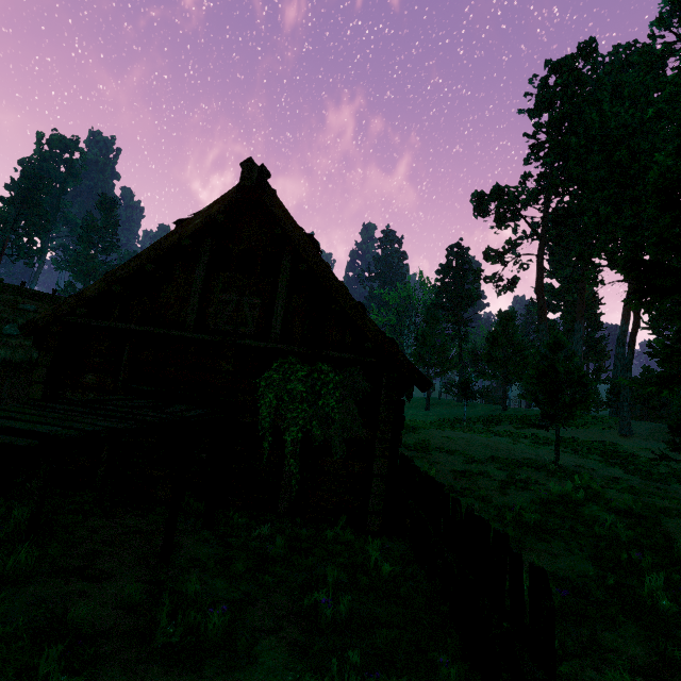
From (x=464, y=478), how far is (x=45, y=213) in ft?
261

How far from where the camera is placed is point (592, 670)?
11.1 ft

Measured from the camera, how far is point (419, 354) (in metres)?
45.2

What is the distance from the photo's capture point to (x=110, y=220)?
224ft

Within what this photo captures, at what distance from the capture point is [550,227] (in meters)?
37.1

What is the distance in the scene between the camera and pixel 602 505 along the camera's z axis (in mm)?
8547

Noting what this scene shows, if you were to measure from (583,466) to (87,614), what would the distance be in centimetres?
1972

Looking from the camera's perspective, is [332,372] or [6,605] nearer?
[6,605]

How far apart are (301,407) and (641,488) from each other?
1308 cm

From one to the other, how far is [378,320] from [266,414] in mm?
57570

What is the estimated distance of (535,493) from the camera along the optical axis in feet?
31.2

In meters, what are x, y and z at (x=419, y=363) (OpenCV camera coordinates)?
(10.48, 3.02, 45.00)

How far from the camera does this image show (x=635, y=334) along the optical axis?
25.6 metres

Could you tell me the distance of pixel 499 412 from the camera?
121 ft

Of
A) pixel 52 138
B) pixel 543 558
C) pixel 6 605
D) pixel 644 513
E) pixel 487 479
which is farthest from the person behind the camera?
pixel 52 138

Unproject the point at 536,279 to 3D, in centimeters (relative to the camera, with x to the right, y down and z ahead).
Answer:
(1845, -575, 3200)

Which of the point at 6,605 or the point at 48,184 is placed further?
the point at 48,184

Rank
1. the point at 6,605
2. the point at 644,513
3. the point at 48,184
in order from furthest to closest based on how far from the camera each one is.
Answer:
the point at 48,184 → the point at 644,513 → the point at 6,605

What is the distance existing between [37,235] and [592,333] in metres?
104

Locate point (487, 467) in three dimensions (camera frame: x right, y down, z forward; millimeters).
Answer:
(5806, 5009, 13414)

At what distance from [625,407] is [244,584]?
30609 mm

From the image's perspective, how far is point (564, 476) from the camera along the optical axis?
12945 millimetres

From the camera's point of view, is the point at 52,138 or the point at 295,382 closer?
the point at 295,382
